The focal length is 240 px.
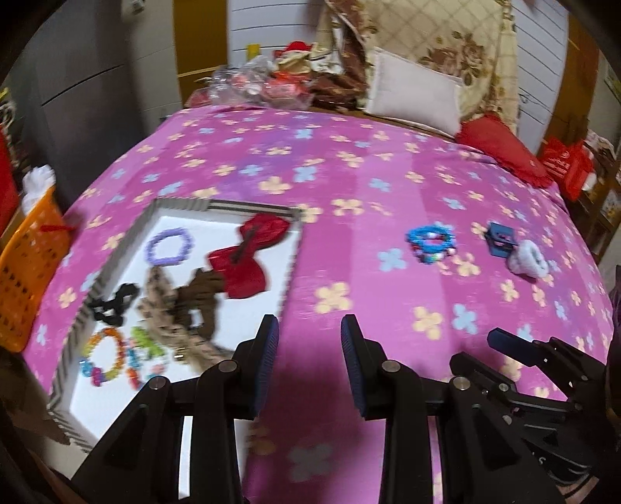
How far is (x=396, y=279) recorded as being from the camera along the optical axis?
0.260m

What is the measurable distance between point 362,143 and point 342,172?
165 millimetres

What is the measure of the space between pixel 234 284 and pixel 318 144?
37.2cm

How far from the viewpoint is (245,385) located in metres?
0.070

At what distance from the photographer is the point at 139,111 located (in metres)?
1.039

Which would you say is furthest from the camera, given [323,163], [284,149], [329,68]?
[329,68]

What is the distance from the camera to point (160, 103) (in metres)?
1.034

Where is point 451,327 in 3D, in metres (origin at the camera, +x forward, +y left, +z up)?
(0.223, -0.156, -0.074)

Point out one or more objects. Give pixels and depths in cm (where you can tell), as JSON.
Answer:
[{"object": "leopard-print scrunchie", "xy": [167, 314], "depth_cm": 17.7}, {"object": "blue clip", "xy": [501, 240], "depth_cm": 28.8}, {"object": "red cushion", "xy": [501, 147], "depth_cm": 55.9}, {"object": "white fluffy scrunchie", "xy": [530, 264]}, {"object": "black scrunchie", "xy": [115, 304], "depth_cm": 19.4}, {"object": "red bow", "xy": [248, 256], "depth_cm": 25.2}]

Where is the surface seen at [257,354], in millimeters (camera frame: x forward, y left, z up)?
(87, 21, -37)

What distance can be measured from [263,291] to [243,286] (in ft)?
0.071

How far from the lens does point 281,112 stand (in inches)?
24.54

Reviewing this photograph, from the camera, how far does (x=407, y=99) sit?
0.703m

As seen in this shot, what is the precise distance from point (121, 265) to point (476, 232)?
52.8cm

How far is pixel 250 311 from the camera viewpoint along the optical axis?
22.6 centimetres

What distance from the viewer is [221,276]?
0.769 feet

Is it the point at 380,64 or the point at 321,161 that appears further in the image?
the point at 380,64
